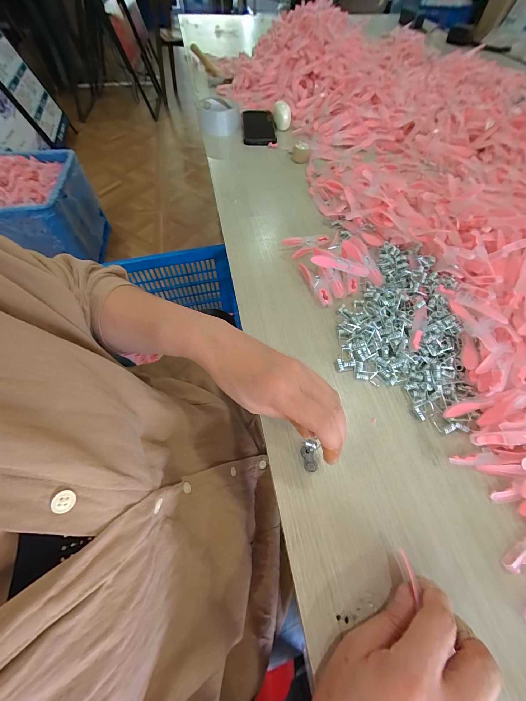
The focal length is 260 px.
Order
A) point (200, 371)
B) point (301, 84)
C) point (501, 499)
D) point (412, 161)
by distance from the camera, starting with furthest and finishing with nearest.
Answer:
point (301, 84) > point (412, 161) > point (200, 371) > point (501, 499)

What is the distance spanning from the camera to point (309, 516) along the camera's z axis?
23.9cm

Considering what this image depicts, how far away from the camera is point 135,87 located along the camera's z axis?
5.052 feet

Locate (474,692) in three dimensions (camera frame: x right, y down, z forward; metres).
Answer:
(0.118, 0.191, 0.154)

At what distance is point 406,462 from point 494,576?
0.324 ft

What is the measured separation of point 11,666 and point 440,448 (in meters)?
0.328

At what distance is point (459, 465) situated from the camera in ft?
0.860

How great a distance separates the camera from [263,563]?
33.6 cm

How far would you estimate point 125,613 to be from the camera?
0.511 ft

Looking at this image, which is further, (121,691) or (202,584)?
(202,584)

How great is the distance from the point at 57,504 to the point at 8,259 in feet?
0.620

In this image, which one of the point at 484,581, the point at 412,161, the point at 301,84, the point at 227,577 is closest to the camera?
the point at 484,581

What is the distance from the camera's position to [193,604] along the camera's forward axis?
0.229 metres

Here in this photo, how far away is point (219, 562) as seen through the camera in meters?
0.277

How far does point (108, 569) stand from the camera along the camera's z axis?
153 mm

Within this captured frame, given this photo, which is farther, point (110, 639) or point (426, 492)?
point (426, 492)

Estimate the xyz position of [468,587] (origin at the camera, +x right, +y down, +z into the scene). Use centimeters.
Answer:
(16.7, 19.1, 22.0)

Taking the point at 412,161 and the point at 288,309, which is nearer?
the point at 288,309

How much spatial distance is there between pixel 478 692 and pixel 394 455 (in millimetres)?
143

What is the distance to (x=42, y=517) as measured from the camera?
144mm

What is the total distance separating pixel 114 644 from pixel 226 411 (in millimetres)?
249

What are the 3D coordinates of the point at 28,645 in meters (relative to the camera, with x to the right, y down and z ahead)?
(-0.104, 0.131, 0.122)
